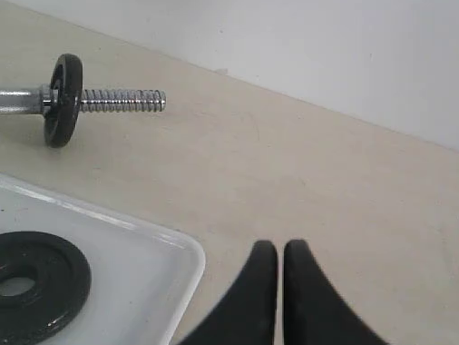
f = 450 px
* **the black disc seen at (32, 315) side-to-side offset from the fingertips (cm):** 15.7 to the left
* **the black disc seen at (32, 315) forward offset from fingertips along the approach axis (cm):** 12.8
* **the white tray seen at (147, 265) axial distance ahead of gripper (cm):** 19.6
* **required lateral move for the white tray:** left
